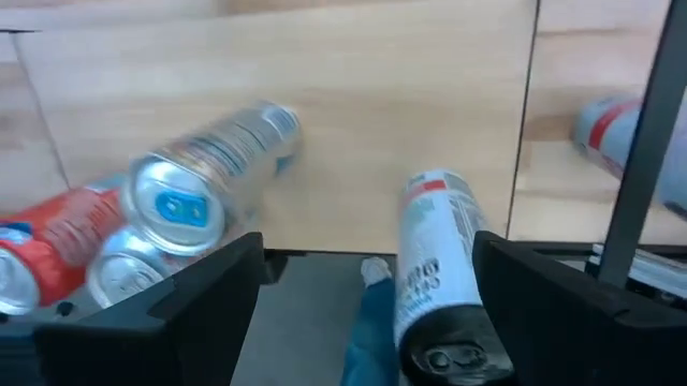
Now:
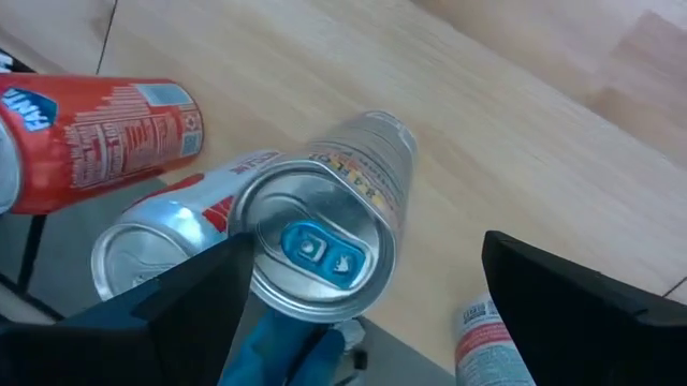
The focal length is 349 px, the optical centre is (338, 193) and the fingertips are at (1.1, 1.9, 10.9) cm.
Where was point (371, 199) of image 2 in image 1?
[193, 166]
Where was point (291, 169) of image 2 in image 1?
[141, 163]
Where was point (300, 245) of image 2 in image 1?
[168, 208]
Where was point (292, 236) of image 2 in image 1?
[162, 204]
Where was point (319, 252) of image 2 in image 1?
[180, 209]
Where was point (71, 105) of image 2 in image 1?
[40, 219]
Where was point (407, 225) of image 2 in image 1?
[309, 162]
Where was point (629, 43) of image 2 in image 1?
out of view
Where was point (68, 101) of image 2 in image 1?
[37, 217]
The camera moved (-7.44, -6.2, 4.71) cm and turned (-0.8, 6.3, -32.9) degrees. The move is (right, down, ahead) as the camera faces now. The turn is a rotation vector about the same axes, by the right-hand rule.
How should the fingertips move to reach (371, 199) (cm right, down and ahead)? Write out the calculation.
Same point in image 1: (193, 166)
Lens distortion: small
Without the rotation = (193, 166) rotated by (0.8, -6.3, 32.9) degrees = (190, 70)
Parallax in x = 190 - 371 = -181 px
Pixels from centre = 190 - 338 = -148 px
Depth = (focal length * move right - pixels from centre * move ahead) / parallax = (349 * (-7.44) - (-148) * 4.71) / (-181) = (-2596.56 - (-697.08)) / (-181) = -1899.48 / (-181) = 10.5 cm
Right of the camera = (x - centre x) * depth / focal length = (371 - 338) * 10.5 / 349 = 1.0 cm
Down from the camera = (y - centre y) * depth / focal length = (199 - 193) * 10.5 / 349 = 0.2 cm
From the fingertips = (right, down, depth) - fingertips = (1.0, 0.2, 10.5) - (1.1, 1.9, 10.9) = (-0.1, -1.7, -0.4) cm
Would the fingertips close on that exact spot? maybe
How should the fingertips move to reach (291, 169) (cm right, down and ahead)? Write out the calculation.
Same point in image 1: (141, 163)
Lens distortion: small
Without the rotation = (141, 163) rotated by (0.8, -6.3, 32.9) degrees = (142, 36)
Parallax in x = 142 - 291 = -149 px
Pixels from centre = 142 - 338 = -196 px
Depth = (focal length * move right - pixels from centre * move ahead) / parallax = (349 * (-7.44) - (-196) * 4.71) / (-149) = (-2596.56 - (-923.16)) / (-149) = -1673.4 / (-149) = 11.2 cm
Right of the camera = (x - centre x) * depth / focal length = (291 - 338) * 11.2 / 349 = -1.5 cm
Down from the camera = (y - centre y) * depth / focal length = (169 - 193) * 11.2 / 349 = -0.8 cm
From the fingertips = (right, down, depth) - fingertips = (-1.5, -0.8, 11.2) - (1.1, 1.9, 10.9) = (-2.6, -2.7, 0.3) cm
Would the fingertips close on that exact spot? no
